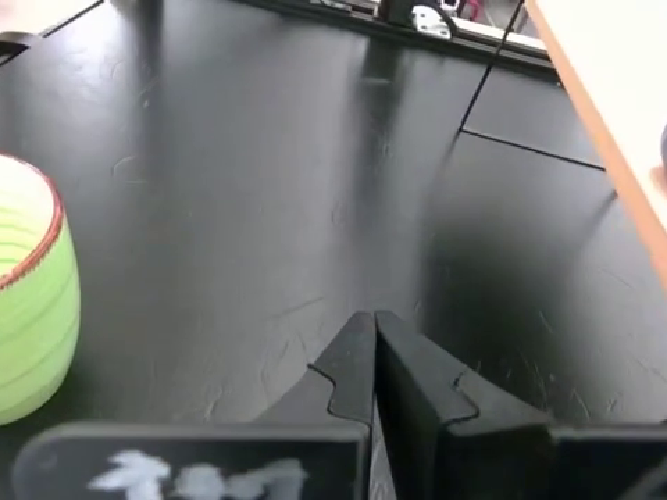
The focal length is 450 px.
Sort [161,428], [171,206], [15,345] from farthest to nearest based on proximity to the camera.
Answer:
[171,206], [15,345], [161,428]

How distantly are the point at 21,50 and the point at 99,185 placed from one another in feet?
0.744

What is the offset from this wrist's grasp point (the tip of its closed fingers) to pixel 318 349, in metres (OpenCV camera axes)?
(-0.018, 0.042, 0.164)

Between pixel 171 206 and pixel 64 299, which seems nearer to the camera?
pixel 64 299

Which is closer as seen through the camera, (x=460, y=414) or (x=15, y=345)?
(x=460, y=414)

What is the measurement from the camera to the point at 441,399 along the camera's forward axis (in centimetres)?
6.4

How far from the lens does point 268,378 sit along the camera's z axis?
25.4 cm

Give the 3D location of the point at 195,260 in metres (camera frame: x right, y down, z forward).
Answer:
(-0.093, 0.007, 0.301)

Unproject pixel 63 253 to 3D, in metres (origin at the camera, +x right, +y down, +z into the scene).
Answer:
(-0.104, 0.001, 0.170)

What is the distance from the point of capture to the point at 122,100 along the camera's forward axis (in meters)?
0.412

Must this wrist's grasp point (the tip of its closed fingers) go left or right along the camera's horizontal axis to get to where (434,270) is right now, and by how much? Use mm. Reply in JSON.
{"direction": "right", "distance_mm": 67}

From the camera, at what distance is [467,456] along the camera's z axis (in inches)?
2.02

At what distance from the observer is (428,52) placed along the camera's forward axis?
2.082ft

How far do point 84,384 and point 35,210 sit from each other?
100 millimetres

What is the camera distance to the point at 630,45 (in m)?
0.316

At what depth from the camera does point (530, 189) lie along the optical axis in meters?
0.443

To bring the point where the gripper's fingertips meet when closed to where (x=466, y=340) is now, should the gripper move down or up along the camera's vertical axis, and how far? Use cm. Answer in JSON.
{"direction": "down", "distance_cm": 4.2}

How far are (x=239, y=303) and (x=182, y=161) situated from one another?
0.495 feet

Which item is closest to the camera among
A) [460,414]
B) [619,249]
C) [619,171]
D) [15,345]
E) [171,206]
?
[460,414]

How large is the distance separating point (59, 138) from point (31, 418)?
0.777 ft

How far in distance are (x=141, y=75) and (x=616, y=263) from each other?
482 millimetres

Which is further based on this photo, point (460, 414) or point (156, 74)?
point (156, 74)

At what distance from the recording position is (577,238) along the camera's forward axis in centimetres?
40.2

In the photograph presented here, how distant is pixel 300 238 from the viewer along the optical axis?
1.100ft

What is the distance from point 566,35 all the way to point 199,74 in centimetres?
34.6

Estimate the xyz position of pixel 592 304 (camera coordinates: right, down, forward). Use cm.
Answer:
(20.0, 4.2, 34.7)

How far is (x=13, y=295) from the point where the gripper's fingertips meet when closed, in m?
0.122
